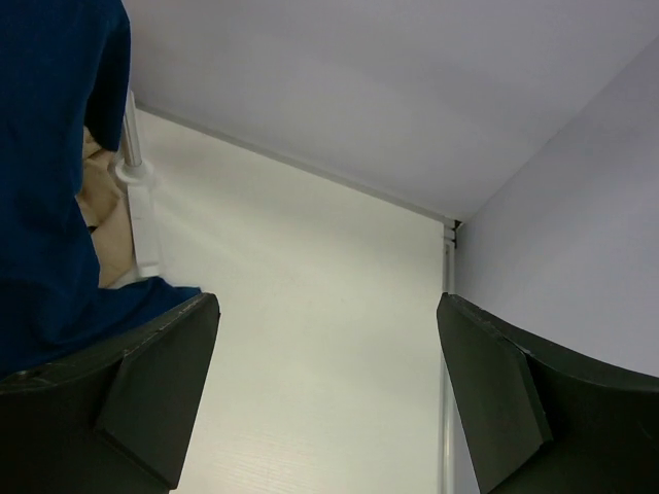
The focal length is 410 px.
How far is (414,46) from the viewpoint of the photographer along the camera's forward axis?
579mm

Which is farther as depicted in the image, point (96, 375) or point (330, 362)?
point (330, 362)

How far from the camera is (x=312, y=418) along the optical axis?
0.541 meters

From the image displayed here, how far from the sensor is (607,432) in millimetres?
58

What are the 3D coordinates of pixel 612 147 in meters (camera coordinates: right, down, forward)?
(0.373, -0.128, 0.523)

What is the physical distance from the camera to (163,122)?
0.727m

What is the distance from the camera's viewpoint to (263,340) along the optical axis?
0.575 m

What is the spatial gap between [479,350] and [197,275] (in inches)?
21.23

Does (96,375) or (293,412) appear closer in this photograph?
(96,375)

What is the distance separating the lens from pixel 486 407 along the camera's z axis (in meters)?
0.103

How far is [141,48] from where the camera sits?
0.663 metres

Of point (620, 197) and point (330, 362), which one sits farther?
point (330, 362)

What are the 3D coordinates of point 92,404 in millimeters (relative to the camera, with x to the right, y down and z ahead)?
(-42, 29, 73)

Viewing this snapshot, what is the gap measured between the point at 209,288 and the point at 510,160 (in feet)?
1.789

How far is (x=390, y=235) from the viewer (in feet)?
2.478

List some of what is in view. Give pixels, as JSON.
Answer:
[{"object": "t-shirt", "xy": [46, 154]}]

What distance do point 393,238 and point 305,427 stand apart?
0.370 meters

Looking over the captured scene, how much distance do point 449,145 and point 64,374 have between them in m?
0.708
